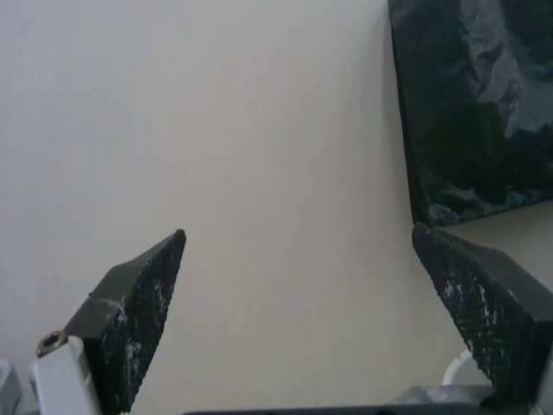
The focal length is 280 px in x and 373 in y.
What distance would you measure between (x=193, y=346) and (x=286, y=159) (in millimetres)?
312

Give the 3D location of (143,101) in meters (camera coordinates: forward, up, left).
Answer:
(0.472, 0.137, 0.223)

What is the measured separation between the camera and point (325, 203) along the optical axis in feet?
1.54

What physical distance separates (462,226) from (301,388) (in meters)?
0.36

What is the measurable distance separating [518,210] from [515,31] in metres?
0.21

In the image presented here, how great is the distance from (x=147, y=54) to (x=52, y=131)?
20.4cm

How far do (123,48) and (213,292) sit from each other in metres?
0.35

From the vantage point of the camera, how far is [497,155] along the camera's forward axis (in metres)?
0.40

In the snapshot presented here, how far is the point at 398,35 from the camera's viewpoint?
1.356 feet

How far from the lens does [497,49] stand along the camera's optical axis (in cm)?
38.9

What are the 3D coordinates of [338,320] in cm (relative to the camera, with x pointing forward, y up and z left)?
(49.6, -14.5, -11.0)

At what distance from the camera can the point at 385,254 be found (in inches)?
18.53

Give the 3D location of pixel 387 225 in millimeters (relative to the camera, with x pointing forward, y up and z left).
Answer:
(464, -18, -184)

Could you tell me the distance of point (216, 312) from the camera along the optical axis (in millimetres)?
514

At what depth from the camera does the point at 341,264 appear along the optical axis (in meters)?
0.48

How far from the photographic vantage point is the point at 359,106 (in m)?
0.45

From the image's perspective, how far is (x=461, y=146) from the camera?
402mm

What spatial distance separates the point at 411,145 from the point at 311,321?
27.4cm
